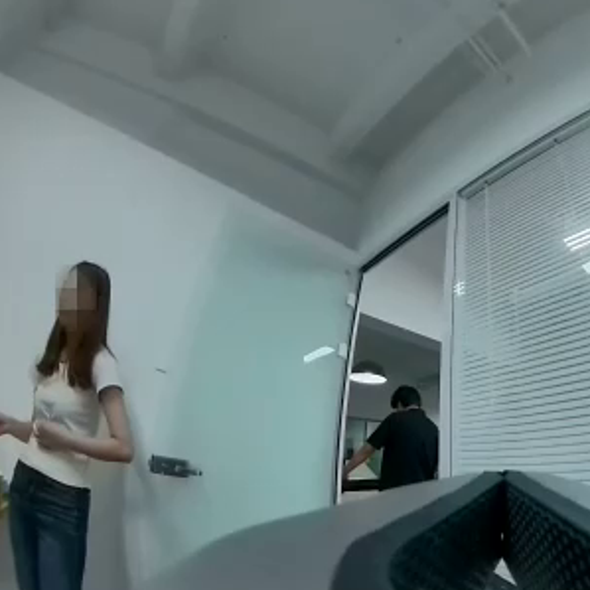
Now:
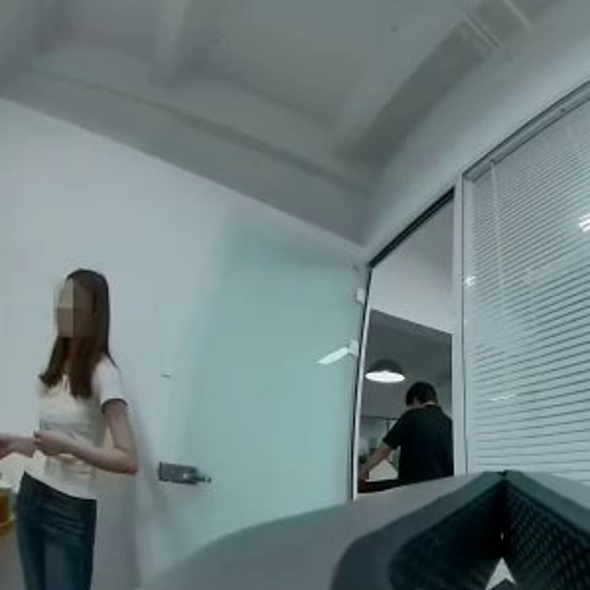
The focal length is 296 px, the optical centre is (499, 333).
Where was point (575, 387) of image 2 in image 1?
[555, 397]
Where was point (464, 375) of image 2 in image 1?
[451, 381]
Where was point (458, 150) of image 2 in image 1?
[454, 167]
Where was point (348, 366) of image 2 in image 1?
[335, 367]
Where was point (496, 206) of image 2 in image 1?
[487, 223]
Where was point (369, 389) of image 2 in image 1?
[355, 391]
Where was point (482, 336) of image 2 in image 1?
[469, 344]
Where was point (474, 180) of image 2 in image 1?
[468, 198]
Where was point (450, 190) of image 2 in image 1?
[445, 206]
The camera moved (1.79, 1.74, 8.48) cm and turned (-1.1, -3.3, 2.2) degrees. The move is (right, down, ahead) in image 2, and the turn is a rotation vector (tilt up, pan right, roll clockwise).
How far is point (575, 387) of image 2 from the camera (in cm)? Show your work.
Match in image 1: (555, 397)
Lens distortion: small
Corrected for the turn = (555, 397) rotated by (1.1, 3.3, -2.2) degrees = (575, 389)
Shift in y = 389 − 387 = 2 px, too small to triangulate
Depth by eye ≈ 71.3 cm
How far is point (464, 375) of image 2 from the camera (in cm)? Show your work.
Match in image 1: (451, 381)
Lens distortion: small
Corrected for the turn = (451, 381) rotated by (1.1, 3.3, -2.2) degrees = (470, 376)
Shift in x = 470 − 464 = 6 px, too small to triangulate
Depth by eye ≈ 94.7 cm
